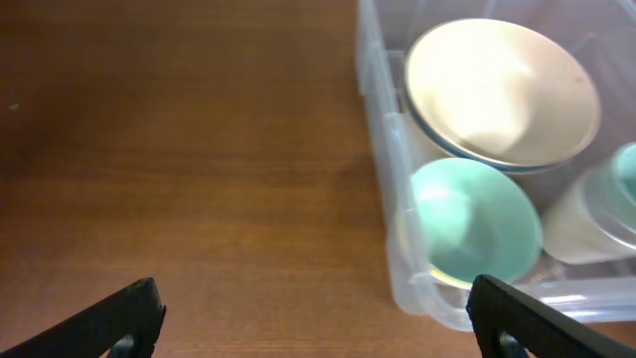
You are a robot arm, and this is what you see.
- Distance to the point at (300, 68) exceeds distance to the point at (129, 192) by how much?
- approximately 9.7 centimeters
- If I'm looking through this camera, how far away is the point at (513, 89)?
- approximately 39.9 centimeters
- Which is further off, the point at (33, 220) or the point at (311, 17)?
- the point at (311, 17)
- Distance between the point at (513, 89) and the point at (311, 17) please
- approximately 31.5 centimeters
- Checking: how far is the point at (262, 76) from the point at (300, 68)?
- approximately 5.5 centimeters
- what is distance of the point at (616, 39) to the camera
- approximately 34.0 centimeters
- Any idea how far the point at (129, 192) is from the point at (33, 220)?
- approximately 10.0 centimeters
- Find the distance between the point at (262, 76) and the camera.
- approximately 45.2 centimeters
